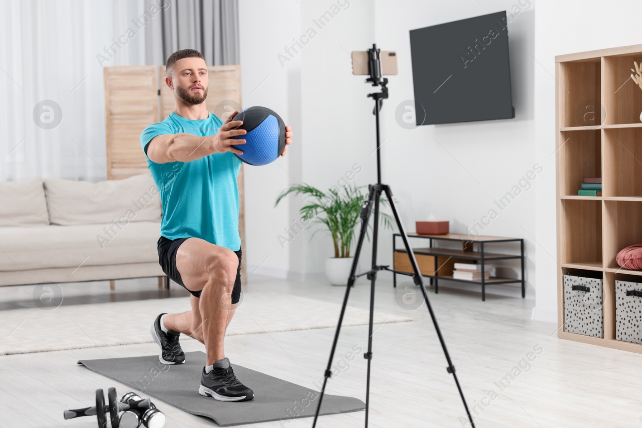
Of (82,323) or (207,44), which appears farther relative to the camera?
(207,44)

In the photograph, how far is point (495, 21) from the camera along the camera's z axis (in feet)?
18.3

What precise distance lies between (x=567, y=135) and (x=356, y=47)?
3.13 meters

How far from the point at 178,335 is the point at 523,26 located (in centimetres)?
336

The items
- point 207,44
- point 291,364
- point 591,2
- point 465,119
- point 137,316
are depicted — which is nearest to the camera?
point 291,364

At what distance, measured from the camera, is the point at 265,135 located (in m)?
2.67

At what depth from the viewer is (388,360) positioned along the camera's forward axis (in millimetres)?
3638

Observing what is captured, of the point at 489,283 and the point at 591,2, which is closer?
the point at 591,2

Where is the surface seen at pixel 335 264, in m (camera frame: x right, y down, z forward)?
(0.11, 0.40, 6.47)

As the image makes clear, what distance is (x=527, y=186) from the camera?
5587 millimetres

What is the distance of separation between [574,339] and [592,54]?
1.41m

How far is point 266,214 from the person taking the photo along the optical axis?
7.32 m

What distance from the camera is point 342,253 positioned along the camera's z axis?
21.6ft

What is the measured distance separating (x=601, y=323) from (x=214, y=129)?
2.15m

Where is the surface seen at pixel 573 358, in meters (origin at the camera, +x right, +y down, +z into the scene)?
(1.13, 0.65, 3.66)

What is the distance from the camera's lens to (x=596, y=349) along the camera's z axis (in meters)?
3.88

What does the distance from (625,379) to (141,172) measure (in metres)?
4.38

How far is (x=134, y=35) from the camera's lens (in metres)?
7.35

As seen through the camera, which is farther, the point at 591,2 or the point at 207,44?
the point at 207,44

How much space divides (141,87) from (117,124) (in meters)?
0.35

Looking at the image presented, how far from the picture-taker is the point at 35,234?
540 centimetres

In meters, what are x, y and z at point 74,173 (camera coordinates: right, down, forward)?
(-2.17, -0.35, 7.16)

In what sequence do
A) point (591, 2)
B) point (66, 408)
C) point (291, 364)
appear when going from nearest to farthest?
1. point (66, 408)
2. point (291, 364)
3. point (591, 2)
